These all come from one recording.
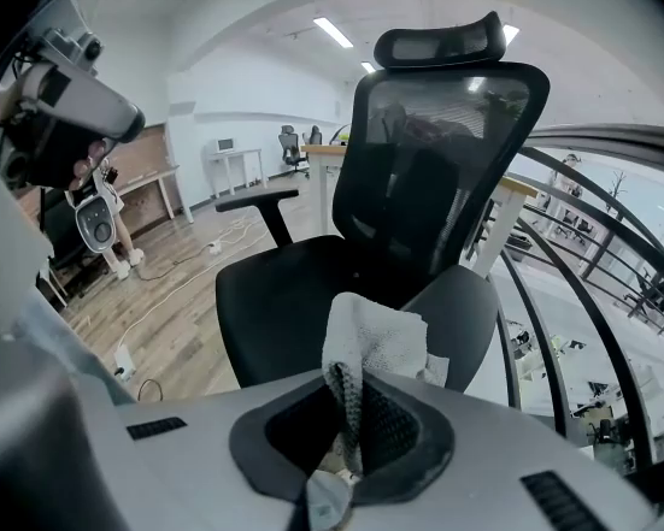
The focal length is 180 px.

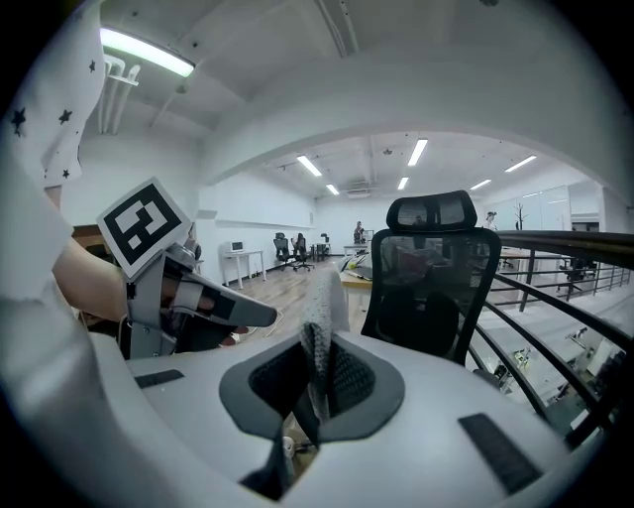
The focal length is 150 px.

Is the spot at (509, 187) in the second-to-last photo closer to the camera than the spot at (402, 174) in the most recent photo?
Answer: Yes
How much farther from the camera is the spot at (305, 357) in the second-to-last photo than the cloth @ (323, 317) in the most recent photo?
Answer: 22.0cm
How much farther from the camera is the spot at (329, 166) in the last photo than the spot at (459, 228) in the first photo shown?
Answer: 390.0cm
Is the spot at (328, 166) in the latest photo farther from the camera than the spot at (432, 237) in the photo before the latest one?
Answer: Yes
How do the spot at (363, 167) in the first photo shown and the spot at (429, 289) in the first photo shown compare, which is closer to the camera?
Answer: The spot at (429, 289) in the first photo shown
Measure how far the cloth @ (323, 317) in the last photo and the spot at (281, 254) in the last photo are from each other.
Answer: 461.5cm
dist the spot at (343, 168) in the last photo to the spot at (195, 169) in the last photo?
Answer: 400.3cm
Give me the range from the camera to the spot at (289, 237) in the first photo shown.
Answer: 63.8cm
